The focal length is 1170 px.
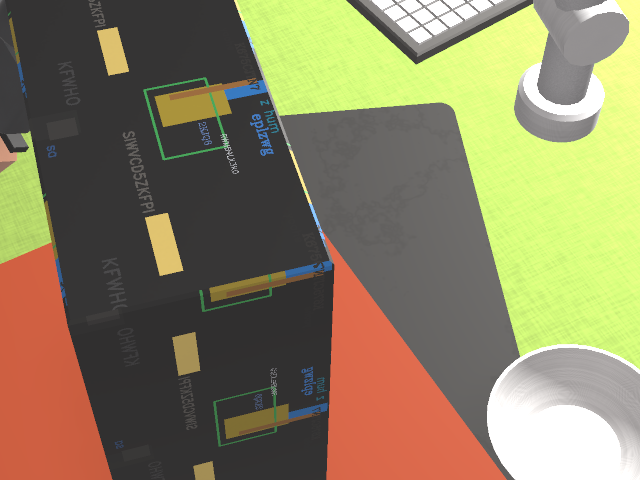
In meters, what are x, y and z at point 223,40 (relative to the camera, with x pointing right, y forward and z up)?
(-0.024, 0.287, 0.049)

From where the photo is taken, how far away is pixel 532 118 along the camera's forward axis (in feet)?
3.397

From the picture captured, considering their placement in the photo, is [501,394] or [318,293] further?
[501,394]

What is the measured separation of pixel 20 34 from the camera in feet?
0.943

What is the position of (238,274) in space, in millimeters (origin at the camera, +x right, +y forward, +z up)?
(-17, 244, -7)

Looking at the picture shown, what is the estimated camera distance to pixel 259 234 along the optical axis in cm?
25.1

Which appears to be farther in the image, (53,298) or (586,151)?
(586,151)

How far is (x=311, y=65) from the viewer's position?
3.622ft

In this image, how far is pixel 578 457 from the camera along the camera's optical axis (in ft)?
2.803

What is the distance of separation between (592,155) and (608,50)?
107 mm

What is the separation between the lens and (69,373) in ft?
1.835

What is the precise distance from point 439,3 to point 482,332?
0.368 meters

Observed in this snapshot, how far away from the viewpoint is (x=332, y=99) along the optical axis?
107.8 centimetres

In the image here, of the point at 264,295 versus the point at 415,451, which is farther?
the point at 415,451

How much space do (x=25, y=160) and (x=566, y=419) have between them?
0.512 meters

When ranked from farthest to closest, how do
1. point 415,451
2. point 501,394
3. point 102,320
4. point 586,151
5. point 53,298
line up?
point 586,151 → point 501,394 → point 53,298 → point 415,451 → point 102,320

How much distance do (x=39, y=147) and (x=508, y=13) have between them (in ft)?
3.061

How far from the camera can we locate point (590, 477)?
845 millimetres

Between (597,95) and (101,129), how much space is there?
0.829 m

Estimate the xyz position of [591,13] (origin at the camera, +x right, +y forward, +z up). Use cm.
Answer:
(21.7, 93.4, 18.1)

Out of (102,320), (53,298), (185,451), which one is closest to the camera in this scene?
(102,320)

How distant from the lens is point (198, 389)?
0.889 ft

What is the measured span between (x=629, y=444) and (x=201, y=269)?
676 millimetres
